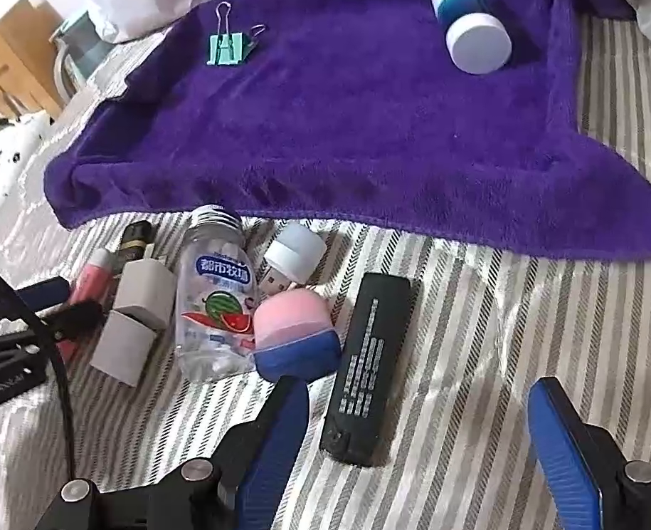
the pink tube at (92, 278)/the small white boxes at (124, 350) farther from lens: The pink tube.
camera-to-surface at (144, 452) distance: 194 mm.
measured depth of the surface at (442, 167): 163 mm.
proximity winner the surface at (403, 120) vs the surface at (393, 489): The surface at (393, 489).
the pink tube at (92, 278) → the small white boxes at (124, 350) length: 80 mm.
